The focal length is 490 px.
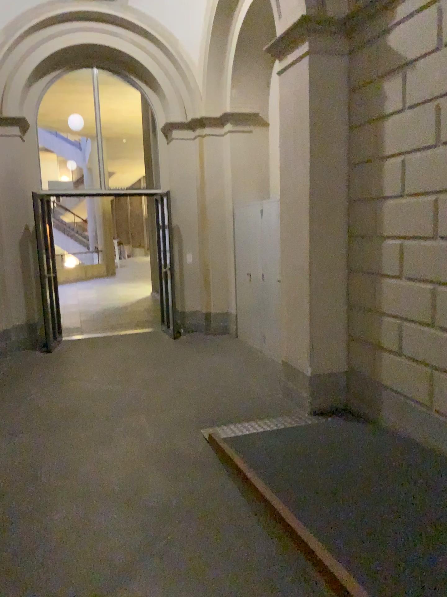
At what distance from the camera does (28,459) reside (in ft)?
11.4

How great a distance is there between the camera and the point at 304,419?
4043 mm

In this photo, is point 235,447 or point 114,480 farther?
point 235,447

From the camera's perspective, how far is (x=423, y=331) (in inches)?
129

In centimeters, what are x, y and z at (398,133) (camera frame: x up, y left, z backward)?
(107, -118, -333)

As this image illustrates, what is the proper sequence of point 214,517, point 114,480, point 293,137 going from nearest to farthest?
point 214,517 < point 114,480 < point 293,137

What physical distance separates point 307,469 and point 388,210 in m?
1.85

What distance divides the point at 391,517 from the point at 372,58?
302 cm

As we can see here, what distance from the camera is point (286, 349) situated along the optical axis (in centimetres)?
447

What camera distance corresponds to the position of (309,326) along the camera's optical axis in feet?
13.8

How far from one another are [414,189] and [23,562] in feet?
10.2

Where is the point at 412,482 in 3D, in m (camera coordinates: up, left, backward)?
(-1.06, -1.06, -2.75)

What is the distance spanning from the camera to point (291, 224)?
410cm

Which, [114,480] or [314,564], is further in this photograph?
[114,480]

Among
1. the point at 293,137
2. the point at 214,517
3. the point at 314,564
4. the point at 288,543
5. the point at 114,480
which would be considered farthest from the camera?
the point at 293,137

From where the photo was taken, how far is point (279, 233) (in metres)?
4.17

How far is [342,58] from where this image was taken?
3.89 m

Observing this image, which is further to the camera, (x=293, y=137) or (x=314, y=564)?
(x=293, y=137)

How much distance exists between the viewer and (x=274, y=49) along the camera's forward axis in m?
4.11

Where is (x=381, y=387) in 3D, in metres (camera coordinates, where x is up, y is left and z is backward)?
(-0.72, -1.21, -3.77)

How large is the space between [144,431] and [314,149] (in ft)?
8.55

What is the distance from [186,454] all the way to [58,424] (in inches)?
49.2

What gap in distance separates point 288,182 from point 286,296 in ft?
3.16
